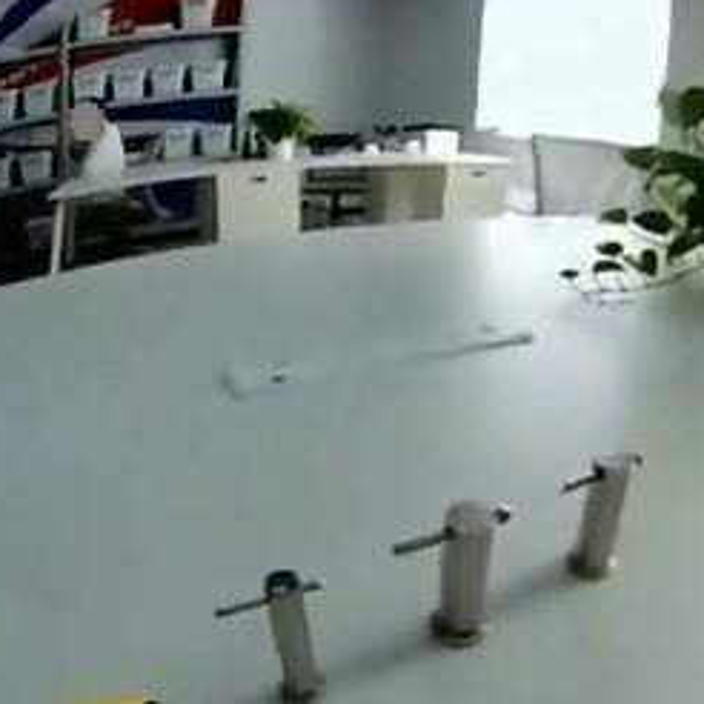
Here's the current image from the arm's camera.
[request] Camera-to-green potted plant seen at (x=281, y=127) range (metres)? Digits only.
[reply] 2.941
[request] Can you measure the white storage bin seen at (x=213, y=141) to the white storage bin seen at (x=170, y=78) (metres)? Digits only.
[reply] 0.704
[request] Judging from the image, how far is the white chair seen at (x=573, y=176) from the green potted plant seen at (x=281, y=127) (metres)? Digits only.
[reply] 2.037
